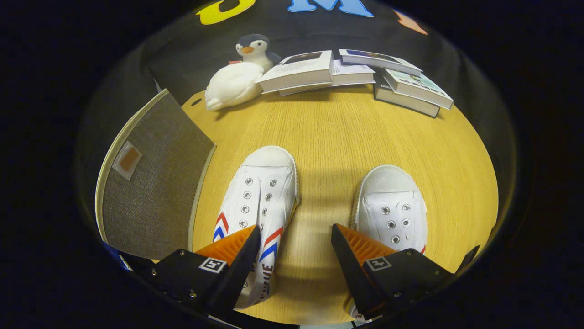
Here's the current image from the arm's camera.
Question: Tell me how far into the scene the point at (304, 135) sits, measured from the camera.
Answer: Approximately 0.251 metres

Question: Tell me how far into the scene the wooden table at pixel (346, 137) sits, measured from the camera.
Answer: Approximately 0.233 metres

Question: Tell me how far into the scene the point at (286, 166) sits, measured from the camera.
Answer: Approximately 0.164 metres

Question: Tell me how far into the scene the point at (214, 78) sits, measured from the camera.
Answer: Approximately 0.275 metres

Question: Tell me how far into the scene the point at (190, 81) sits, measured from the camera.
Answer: Approximately 0.536 metres

